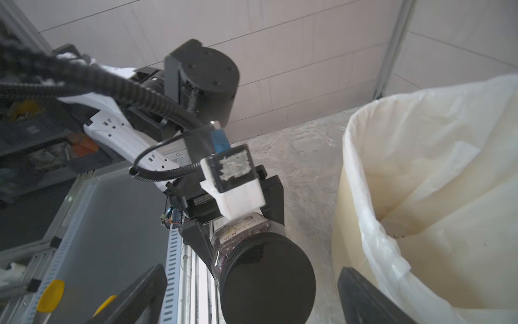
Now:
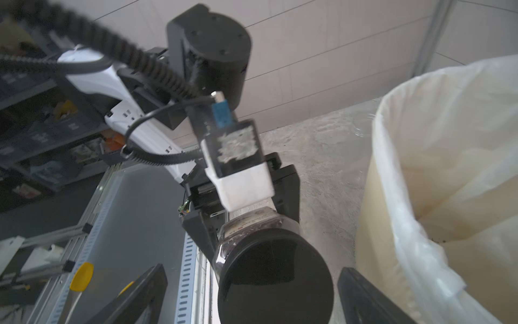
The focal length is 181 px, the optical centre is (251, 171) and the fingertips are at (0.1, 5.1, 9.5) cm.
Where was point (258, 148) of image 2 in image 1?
[252, 167]
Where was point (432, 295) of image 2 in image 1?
[388, 278]
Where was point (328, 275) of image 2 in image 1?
[312, 272]
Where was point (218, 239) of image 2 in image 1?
[212, 246]
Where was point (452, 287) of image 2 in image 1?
[401, 270]
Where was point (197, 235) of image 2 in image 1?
[192, 243]
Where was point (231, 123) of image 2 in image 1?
[228, 147]
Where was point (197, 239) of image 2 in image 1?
[196, 247]
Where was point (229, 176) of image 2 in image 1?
[228, 191]
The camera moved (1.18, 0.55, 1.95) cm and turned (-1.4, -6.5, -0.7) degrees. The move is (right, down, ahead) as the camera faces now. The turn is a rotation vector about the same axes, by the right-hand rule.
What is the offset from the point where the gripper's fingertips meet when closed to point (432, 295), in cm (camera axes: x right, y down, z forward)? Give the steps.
Match in image 1: (388, 278)
Lens distortion: small
Without the rotation = (388, 278) rotated by (1.4, 6.5, 0.7) degrees = (420, 284)
Disparity in x = 420 - 432 = -12 px
Pixels from centre = 420 - 251 = 169 px
Depth = (focal length * move right - pixels from centre * move ahead) / disparity = (181 * 1.18 - 169 * 1.95) / (-12) = (213.58 - 329.55) / (-12) = -115.97 / (-12) = 9.7 cm
Right of the camera ~ 9.7 cm
Down from the camera ~ 6.1 cm
From the fingertips = (right, down, depth) - fingertips = (9.7, 6.1, 9.7) - (0.1, 5.1, 9.5) = (9.6, 1.0, 0.2) cm
Between the fingers? no
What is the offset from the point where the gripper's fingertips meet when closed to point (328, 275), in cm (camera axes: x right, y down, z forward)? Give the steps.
Match in image 1: (312, 272)
Lens distortion: small
Without the rotation = (312, 272) rotated by (1.4, 6.5, 0.7) degrees = (334, 272)
Disparity in x = 334 - 328 = 6 px, too small to triangulate
Estimated depth ~ 13.4 cm
Right of the camera ~ 5.7 cm
Down from the camera ~ 7.2 cm
From the fingertips = (right, down, depth) - fingertips = (5.7, 7.2, 13.4) - (0.1, 5.1, 9.5) = (5.6, 2.1, 3.9) cm
Between the fingers? no
